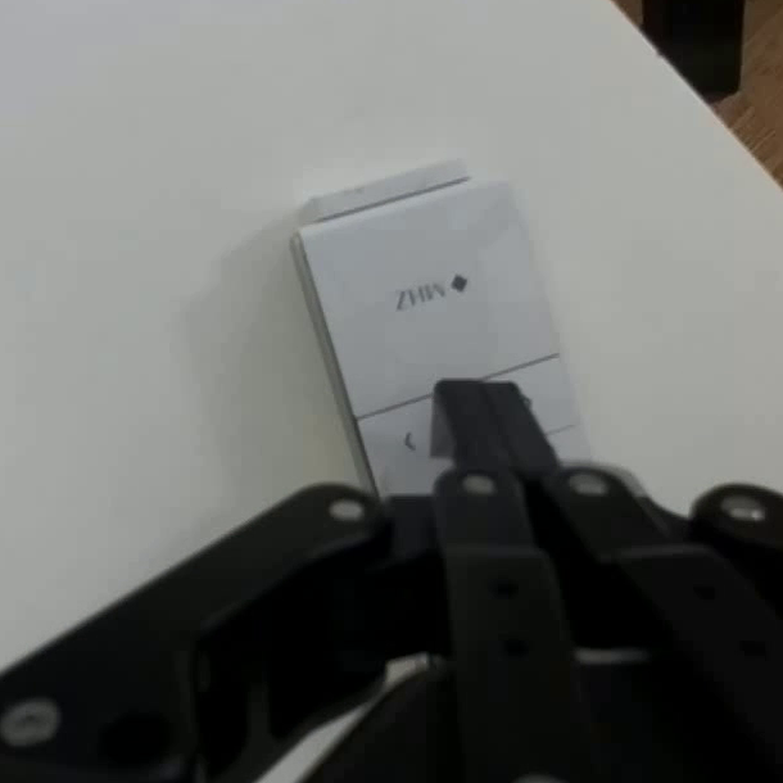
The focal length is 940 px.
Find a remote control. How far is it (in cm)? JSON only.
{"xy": [438, 334], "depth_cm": 17.5}
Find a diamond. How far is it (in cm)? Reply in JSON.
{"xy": [458, 285], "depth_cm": 17.6}
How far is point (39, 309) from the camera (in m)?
0.179
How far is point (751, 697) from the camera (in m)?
0.080
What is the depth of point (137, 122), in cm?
18.2
